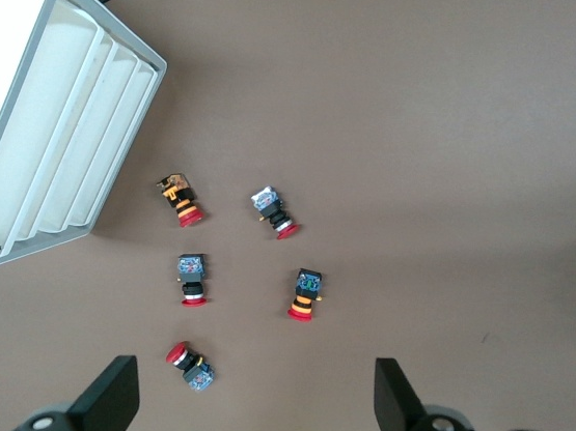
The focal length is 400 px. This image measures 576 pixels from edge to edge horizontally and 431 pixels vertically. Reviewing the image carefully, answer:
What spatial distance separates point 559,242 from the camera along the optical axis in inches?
24.70

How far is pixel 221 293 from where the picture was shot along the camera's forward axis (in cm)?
63.4

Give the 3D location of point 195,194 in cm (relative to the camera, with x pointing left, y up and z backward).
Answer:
(14.2, 3.2, -61.5)

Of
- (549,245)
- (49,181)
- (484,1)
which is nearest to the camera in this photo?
(49,181)

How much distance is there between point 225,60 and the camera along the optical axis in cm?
59.4

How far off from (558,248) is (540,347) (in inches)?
6.51

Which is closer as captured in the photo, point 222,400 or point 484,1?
point 484,1

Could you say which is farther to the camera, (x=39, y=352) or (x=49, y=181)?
(x=39, y=352)

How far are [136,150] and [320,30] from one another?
0.325 meters

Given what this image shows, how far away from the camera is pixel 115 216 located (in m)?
0.619

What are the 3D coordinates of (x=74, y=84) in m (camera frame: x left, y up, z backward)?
(0.211, 0.129, -0.394)

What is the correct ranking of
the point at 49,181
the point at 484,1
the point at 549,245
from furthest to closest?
the point at 549,245, the point at 484,1, the point at 49,181

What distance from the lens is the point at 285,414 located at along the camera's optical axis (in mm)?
658

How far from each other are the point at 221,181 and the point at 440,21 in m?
0.395

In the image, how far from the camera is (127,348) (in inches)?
25.34

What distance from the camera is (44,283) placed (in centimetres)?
63.0

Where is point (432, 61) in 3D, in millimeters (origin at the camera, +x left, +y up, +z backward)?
(-210, 225, -596)

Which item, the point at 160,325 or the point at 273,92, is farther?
the point at 160,325

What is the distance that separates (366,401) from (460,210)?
1.130 feet

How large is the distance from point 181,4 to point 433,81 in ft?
1.257

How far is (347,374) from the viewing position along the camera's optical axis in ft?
2.132

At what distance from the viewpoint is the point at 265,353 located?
64.5 cm

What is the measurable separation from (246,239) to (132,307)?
0.708 ft
